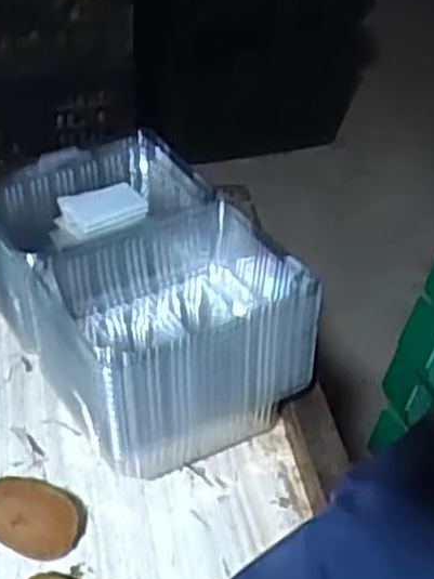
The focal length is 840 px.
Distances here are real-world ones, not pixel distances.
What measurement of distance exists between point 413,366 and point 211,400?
833 mm

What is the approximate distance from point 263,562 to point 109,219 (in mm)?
339

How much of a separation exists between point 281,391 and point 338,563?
0.763 ft

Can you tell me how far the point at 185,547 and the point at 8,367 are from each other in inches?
8.73

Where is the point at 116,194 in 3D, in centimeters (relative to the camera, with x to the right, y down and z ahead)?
(-8.2, -7.6, 69.8)

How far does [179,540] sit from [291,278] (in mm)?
198

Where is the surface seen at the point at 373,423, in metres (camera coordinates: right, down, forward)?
(0.279, 0.240, 1.509)

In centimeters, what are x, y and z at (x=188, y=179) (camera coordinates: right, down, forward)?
(-2.2, -8.4, 67.2)

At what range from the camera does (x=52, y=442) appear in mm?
631

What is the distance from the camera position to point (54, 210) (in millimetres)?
685

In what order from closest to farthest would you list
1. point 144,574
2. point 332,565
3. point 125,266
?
point 332,565, point 144,574, point 125,266

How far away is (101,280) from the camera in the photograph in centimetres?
62.7

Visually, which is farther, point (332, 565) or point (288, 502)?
point (288, 502)

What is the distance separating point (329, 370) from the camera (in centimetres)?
148.1

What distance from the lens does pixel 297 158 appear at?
2.02m

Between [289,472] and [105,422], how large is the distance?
0.16 meters

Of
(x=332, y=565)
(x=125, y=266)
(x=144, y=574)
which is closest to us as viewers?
(x=332, y=565)

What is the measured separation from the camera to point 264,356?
578mm

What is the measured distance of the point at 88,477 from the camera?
60.9 cm

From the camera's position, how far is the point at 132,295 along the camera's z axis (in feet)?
2.08

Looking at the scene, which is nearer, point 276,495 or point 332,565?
point 332,565

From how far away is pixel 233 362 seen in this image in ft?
1.87
